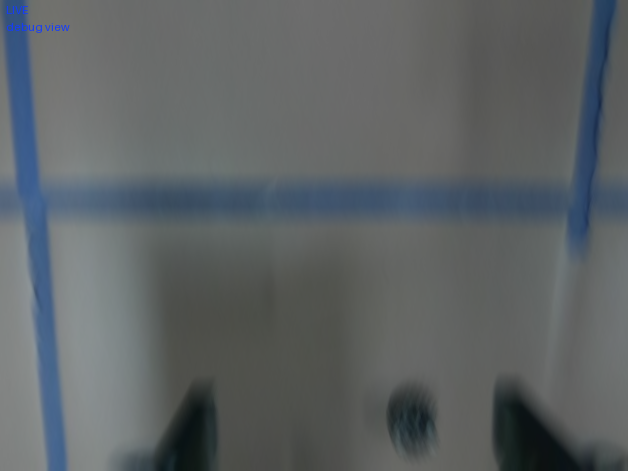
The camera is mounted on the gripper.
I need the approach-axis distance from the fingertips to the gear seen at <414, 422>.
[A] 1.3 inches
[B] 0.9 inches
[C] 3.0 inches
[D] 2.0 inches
[D] 2.0 inches

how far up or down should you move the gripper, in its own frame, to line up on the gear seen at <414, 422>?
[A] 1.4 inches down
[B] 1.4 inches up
[A] 1.4 inches down

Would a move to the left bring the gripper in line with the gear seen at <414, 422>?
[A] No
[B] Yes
[A] No

